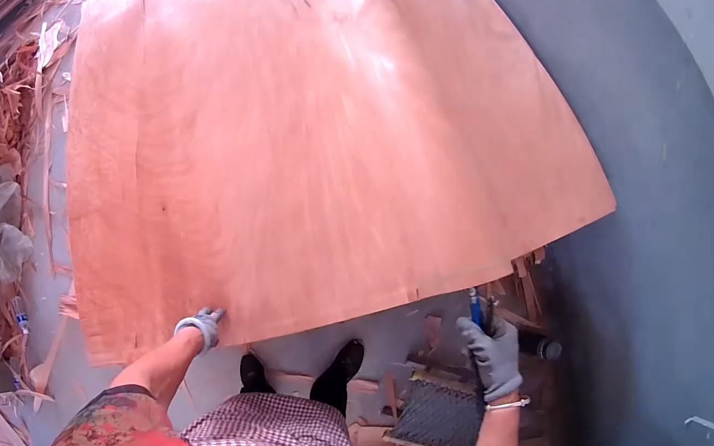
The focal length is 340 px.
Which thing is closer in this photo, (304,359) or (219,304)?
(219,304)

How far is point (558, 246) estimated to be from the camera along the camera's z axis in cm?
95.1

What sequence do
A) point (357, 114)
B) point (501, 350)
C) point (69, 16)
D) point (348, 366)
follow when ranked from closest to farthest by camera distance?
point (501, 350) → point (357, 114) → point (348, 366) → point (69, 16)

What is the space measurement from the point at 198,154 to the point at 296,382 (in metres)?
0.85

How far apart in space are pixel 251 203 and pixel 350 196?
0.677 feet

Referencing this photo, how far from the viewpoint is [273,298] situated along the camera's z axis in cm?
65.5

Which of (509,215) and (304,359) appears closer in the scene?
(509,215)

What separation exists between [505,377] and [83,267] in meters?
0.93

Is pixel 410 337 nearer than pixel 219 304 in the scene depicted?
No

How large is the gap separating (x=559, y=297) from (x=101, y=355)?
138.9 cm

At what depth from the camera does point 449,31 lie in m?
0.75

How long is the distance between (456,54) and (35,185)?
2.11 metres

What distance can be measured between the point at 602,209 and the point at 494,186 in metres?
0.31

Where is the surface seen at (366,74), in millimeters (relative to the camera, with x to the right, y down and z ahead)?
(26, -290, 617)

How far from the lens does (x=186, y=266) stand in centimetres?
65.8

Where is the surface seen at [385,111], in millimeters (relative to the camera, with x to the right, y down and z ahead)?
(59, -207, 608)

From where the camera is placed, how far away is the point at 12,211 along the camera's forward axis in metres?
1.11

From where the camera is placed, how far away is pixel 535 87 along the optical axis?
2.428 ft

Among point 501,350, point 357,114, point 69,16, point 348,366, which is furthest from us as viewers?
point 69,16

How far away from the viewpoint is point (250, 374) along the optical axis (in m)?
1.08

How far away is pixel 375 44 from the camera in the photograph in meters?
0.58

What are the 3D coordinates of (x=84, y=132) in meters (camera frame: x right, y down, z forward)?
(-0.736, -0.252, 0.675)

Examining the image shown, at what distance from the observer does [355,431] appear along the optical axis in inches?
44.56
